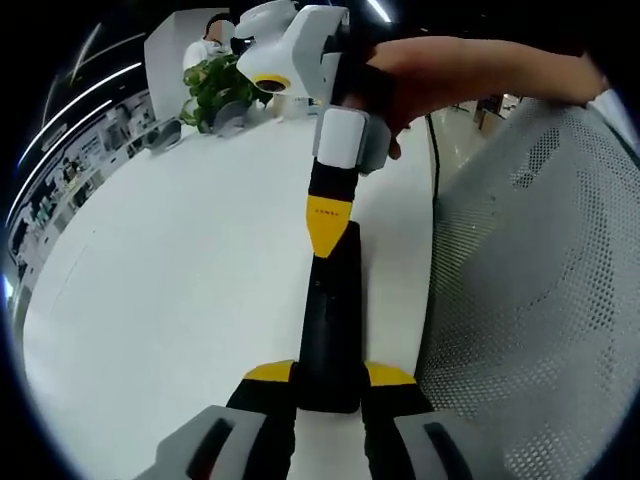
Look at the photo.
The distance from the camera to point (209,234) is 19.8 cm.
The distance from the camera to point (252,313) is 14.6 cm.
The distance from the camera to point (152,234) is 20.3 cm.
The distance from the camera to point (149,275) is 16.4 cm.
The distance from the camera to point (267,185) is 25.1 cm.
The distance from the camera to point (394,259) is 17.6 cm.
